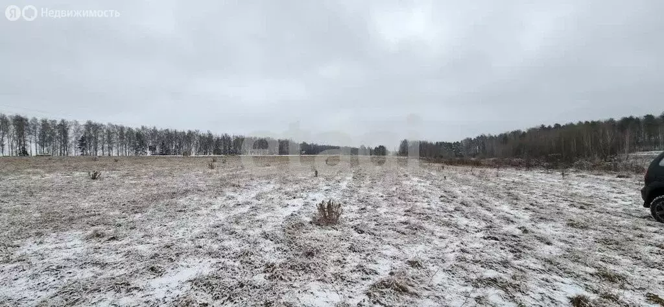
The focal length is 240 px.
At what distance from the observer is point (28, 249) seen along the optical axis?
4.69 meters

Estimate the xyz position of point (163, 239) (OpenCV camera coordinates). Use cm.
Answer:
(-379, 192, 532)

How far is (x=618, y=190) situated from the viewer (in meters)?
11.9

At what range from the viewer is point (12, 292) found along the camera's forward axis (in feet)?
11.0

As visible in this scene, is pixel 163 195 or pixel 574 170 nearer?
pixel 163 195

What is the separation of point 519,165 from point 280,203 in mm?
39579

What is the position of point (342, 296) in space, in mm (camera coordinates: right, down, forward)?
(152, 2023, 3359)

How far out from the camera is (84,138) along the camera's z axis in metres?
78.5

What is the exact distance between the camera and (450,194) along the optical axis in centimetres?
1081

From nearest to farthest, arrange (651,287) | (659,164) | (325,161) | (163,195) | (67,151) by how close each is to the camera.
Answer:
1. (651,287)
2. (659,164)
3. (163,195)
4. (325,161)
5. (67,151)

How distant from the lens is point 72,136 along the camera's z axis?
79.0m

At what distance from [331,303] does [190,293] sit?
6.62 ft

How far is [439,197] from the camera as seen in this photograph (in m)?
10.1

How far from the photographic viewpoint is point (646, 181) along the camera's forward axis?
7047 millimetres

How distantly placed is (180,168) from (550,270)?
24.7 meters

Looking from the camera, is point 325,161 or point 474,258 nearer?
point 474,258

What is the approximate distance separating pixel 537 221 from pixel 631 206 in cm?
538

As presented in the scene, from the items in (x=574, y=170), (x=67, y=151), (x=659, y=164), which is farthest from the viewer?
(x=67, y=151)

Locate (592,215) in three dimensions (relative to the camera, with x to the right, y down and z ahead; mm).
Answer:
(8378, 1977, 7605)

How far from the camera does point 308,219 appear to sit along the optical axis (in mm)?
6906

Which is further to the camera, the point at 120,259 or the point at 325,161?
the point at 325,161

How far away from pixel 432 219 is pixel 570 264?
2.96 metres

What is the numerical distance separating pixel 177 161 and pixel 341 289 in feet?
120
